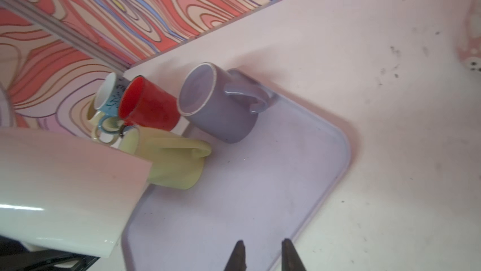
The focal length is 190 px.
How far does the hand have to reach forward to get level with the white mug at (x=61, y=189)? Roughly is fine. Reply in plain English.
Answer: About 0.04 meters.
To get my fingers lined up with the white mug at (x=61, y=189), which way and how far do I move sideways? Roughly is fine. Reply in plain English.
Answer: 0.14 meters to the left, approximately.
